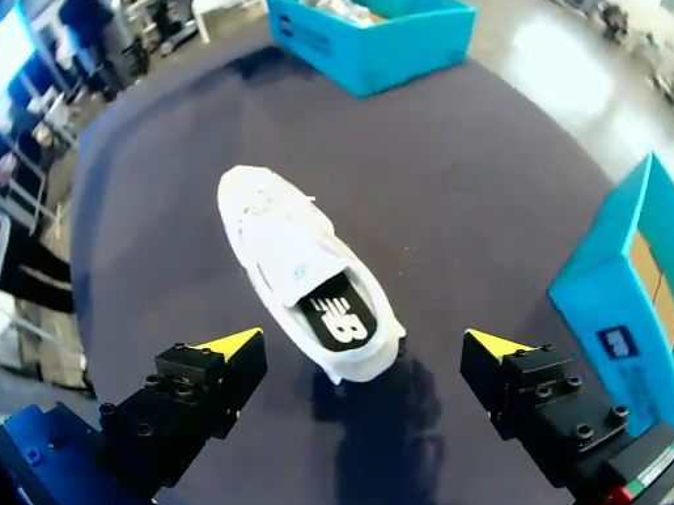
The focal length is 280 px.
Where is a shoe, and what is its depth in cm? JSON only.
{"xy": [296, 254], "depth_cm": 22.4}
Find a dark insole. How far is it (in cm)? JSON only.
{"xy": [340, 321], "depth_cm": 25.2}
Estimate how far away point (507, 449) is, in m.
0.221
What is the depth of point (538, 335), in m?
0.280
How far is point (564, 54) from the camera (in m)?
0.636
